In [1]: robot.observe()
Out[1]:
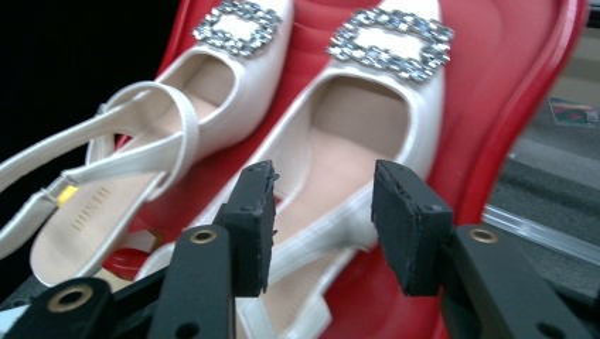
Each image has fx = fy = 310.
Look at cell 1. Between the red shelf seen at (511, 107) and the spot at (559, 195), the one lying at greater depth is the spot at (559, 195).
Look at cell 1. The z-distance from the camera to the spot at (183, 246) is 68 mm.
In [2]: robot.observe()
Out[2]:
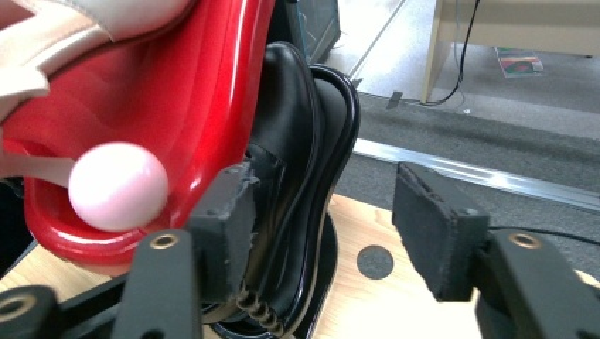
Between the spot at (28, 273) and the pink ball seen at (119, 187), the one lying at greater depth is the spot at (28, 273).
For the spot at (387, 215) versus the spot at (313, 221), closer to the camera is the spot at (313, 221).
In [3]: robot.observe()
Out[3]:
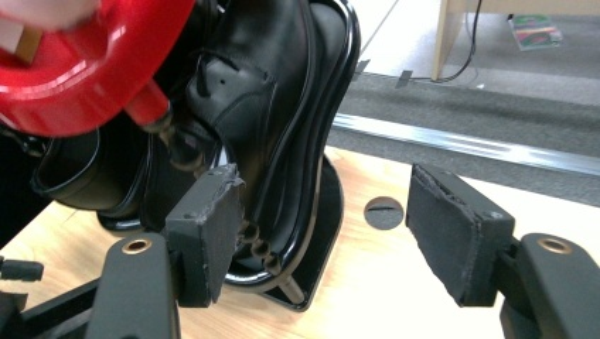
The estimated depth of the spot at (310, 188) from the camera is 281 mm.
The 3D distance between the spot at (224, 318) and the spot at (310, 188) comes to 199 mm.
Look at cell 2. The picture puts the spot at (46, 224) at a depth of 141 mm.
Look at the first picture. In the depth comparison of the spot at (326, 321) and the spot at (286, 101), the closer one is the spot at (326, 321).
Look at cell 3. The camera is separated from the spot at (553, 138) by 1145 mm.
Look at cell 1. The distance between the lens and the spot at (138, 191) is 182 mm.
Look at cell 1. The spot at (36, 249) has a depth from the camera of 179 mm.
